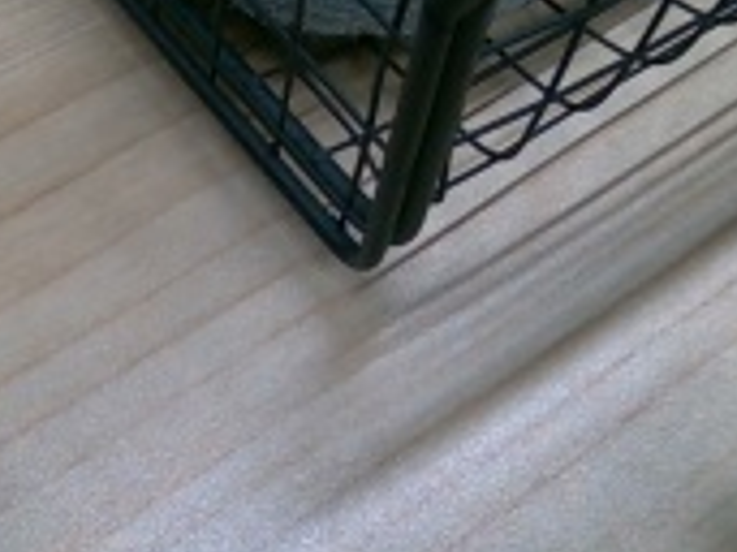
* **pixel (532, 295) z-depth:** 11.6 cm
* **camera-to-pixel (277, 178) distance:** 11.7 cm
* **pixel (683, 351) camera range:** 11.5 cm
